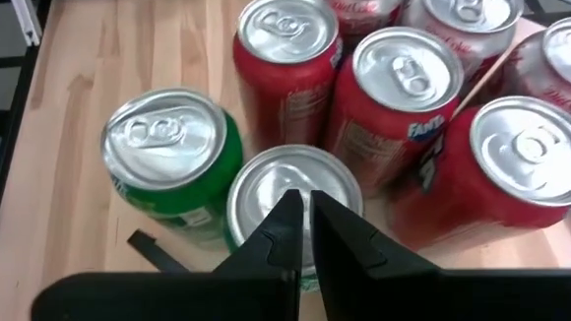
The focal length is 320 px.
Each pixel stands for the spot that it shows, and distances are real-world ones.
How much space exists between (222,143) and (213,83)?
0.364 metres

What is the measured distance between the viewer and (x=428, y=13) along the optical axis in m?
0.177

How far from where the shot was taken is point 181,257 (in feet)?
1.247

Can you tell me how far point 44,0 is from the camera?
542 mm

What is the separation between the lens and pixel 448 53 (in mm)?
163

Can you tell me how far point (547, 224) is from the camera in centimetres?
14.2

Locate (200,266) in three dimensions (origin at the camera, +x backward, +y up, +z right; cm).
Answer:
(-37.6, -12.3, -10.0)

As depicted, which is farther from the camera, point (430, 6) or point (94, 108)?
point (94, 108)

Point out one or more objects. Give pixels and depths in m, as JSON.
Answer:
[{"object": "green can", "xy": [264, 191], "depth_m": 0.134}]

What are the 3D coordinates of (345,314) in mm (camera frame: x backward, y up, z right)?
(-69, -33, 13)

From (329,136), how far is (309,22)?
72 millimetres

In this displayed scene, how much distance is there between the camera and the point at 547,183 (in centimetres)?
13.8

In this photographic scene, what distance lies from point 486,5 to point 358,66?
87 mm

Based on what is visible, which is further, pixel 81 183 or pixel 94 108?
pixel 94 108

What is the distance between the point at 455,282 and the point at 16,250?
1.638 feet

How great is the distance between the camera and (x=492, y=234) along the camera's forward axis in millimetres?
161

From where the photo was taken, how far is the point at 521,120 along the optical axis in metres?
0.149

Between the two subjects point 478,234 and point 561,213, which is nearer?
point 561,213
